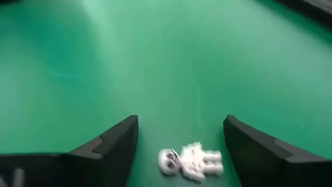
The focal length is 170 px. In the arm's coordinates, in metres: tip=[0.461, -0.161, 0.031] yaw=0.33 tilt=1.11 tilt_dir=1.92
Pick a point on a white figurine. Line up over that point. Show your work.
White figurine: pixel (191, 161)
Spot straight below the gripper: (183, 127)
Offset right in the image: about 0.003 m
Offset up in the image: about -0.021 m
Image right, in the arm's axes = (cos(yaw), sin(yaw)) = (cos(0.33), sin(0.33)) = (0.946, 0.324)
Image up, in the arm's axes = (-sin(yaw), cos(yaw)) = (-0.324, 0.946)
Move = offset right * image right + offset up * image up = 0.003 * (0.946, 0.324) + (-0.021) * (-0.324, 0.946) = (0.010, -0.019) m
New position = tip + move = (0.461, -0.161) + (0.010, -0.019) = (0.471, -0.180) m
Distance to move = sqrt(0.010^2 + (-0.019)^2) = 0.021 m
Lined up already (within 0.02 m)? 0.021 >= 0.02, so no
